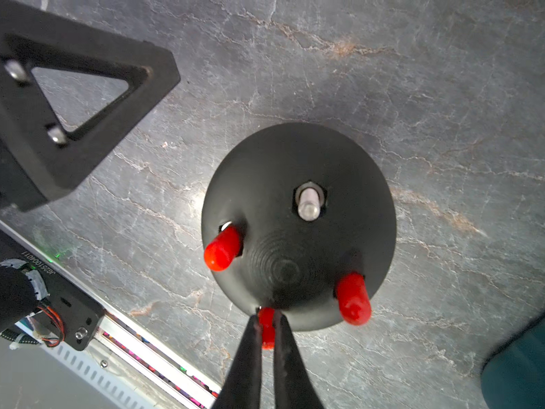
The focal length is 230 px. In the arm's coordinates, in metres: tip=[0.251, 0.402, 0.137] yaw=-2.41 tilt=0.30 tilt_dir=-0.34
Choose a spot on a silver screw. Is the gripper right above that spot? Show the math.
Silver screw: at (14, 67)
Going straight down, the gripper lands at: (268, 323)
Error right in the picture ≈ -0.086 m
Error up in the picture ≈ 0.095 m
Picture right, in the arm's axes = (cos(yaw), sin(yaw)) = (cos(-2.41), sin(-2.41)) = (-0.744, -0.668)
Picture up, in the arm's axes = (-sin(yaw), cos(yaw)) = (0.668, -0.744)
Move = error right · picture right + error up · picture up = -0.086 · (-0.744, -0.668) + 0.095 · (0.668, -0.744) = (0.127, -0.013) m
Target = tip + move = (0.251, 0.402) + (0.127, -0.013) = (0.378, 0.389) m
Length of the move = √(0.127² + (-0.013)²) = 0.128 m
Lined up (within 0.02 m)? 0.128 ≥ 0.02, so no
